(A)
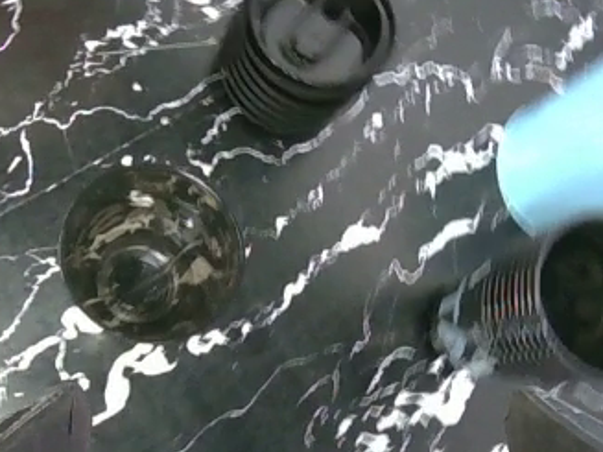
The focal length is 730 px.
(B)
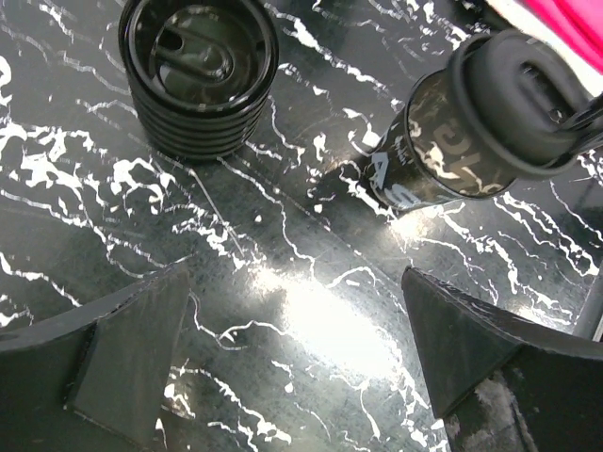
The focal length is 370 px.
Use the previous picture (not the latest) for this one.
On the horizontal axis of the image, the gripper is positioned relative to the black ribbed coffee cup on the left.
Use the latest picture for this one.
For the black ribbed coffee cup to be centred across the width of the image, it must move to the right.
